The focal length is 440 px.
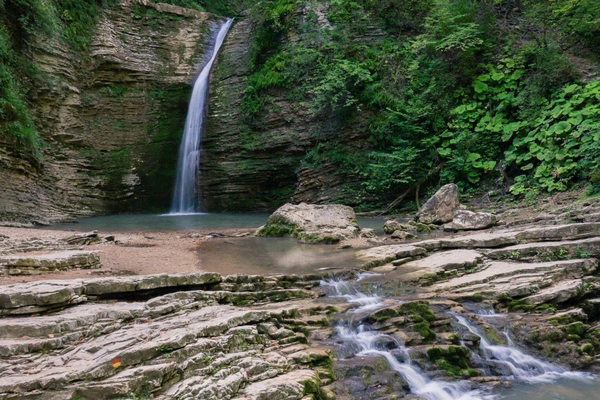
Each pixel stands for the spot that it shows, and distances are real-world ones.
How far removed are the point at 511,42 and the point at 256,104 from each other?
1001 centimetres

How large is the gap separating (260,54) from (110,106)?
664cm

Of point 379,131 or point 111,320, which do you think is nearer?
point 111,320

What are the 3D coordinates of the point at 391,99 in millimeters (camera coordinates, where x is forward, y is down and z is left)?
(16438, -3718, -3446)

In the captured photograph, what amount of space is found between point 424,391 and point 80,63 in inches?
699

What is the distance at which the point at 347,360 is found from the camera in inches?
198

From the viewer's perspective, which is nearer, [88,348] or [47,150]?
[88,348]

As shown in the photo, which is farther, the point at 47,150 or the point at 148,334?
the point at 47,150

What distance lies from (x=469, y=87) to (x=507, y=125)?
7.94ft

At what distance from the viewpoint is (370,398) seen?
15.0ft

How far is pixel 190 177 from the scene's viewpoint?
62.8ft

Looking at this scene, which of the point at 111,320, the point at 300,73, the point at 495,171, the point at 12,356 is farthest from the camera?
the point at 300,73

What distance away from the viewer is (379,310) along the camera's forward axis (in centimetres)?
572

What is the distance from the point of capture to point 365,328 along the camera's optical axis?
18.5ft

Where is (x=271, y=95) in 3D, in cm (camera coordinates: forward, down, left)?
(1858, -431, 114)

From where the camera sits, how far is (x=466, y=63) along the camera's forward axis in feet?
52.9

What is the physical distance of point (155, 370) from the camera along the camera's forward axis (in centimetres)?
395

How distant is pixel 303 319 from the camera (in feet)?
18.7

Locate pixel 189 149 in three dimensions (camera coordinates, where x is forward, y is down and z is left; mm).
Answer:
(19173, -2119, 4675)

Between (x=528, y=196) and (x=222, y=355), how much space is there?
10892 mm

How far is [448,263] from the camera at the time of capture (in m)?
7.60

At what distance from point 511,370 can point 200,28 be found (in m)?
21.2

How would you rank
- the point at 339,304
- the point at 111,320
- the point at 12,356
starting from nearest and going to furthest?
the point at 12,356
the point at 111,320
the point at 339,304
